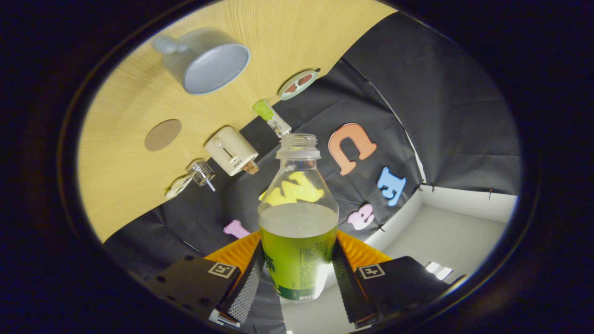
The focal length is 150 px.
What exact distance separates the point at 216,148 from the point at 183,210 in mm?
696

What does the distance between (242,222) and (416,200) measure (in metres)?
1.746

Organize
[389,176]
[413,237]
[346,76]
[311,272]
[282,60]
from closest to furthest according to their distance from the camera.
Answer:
[311,272] → [282,60] → [346,76] → [389,176] → [413,237]

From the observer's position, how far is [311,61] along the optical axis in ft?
1.430

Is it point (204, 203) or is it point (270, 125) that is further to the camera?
point (204, 203)

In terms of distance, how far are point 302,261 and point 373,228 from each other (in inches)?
54.06

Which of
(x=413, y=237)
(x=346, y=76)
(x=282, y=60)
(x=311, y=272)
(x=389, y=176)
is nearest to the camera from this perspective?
(x=311, y=272)

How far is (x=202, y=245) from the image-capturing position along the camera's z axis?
2.653 ft

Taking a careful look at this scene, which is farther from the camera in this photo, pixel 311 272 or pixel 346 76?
pixel 346 76

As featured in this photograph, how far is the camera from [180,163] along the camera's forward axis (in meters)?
0.470

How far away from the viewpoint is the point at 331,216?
98 mm

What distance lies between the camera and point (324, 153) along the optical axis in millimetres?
884

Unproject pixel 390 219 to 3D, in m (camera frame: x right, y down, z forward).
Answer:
(0.865, 0.552, 1.185)

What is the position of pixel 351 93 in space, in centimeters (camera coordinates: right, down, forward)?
(31.0, -55.1, 77.6)

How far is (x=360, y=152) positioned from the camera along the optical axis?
926 millimetres

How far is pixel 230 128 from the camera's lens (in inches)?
19.31

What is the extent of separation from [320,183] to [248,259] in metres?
0.082

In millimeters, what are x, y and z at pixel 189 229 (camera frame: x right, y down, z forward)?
(-817, 500, 766)

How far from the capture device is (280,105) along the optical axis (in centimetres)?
74.4

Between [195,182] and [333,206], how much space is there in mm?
933

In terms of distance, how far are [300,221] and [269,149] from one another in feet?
2.496

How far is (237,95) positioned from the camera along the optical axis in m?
0.382

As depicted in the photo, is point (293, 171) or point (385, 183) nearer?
point (293, 171)
